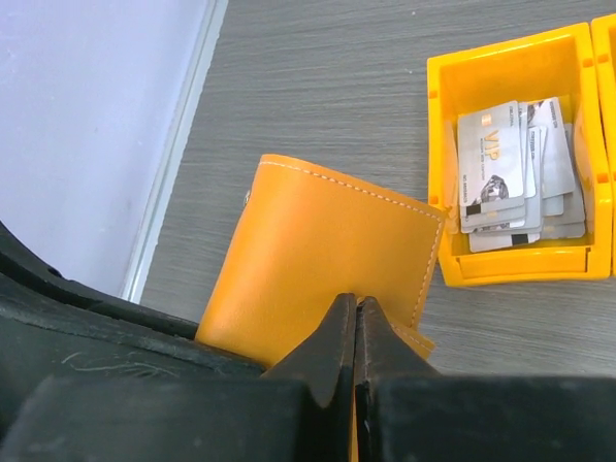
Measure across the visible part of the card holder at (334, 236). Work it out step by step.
Physical span ~ 6.8 cm
Opposite edges: (231, 243), (421, 310)
Span in pixels = sqrt((421 - 231)**2 + (310 - 243)**2) = 201 px
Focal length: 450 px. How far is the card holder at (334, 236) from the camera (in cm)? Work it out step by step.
Distance = focal length * physical span / span in pixels = 450 * 6.8 / 201 = 15.2 cm
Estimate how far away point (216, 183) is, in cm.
52.0
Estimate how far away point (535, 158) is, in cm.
35.4
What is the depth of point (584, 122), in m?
0.303
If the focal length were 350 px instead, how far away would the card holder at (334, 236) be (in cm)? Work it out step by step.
Distance = focal length * physical span / span in pixels = 350 * 6.8 / 201 = 11.8 cm
